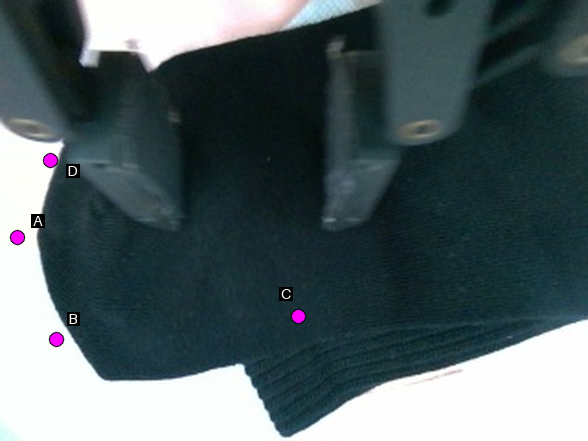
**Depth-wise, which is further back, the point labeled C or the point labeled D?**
The point labeled D

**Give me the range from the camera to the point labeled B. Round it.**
11 cm

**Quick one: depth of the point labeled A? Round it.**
11 cm

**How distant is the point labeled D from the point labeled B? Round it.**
5 cm

